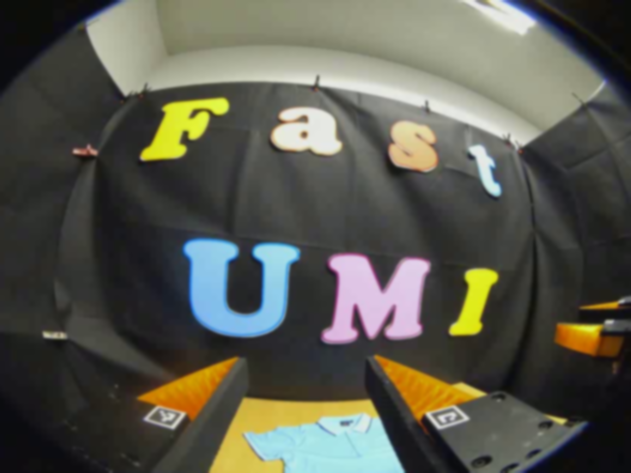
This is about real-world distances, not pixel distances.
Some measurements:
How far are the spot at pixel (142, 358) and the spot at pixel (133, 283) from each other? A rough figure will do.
About 30 cm.
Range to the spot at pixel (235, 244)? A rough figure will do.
Around 65 cm.
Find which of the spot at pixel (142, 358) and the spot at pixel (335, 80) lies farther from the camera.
It's the spot at pixel (335, 80).
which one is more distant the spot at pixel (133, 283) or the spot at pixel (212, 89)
It's the spot at pixel (212, 89).
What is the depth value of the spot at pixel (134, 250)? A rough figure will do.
Depth: 59 cm.
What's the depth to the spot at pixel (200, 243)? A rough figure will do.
That's 63 cm.
